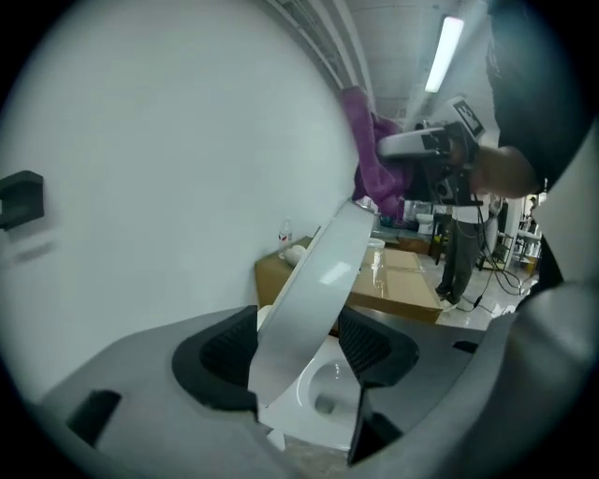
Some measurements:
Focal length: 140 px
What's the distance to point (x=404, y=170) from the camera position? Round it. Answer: 0.14m
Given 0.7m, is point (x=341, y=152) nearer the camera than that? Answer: no
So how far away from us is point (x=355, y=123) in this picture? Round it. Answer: 0.12m
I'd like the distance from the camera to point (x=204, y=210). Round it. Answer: 0.45m
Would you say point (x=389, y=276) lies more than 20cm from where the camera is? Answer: yes
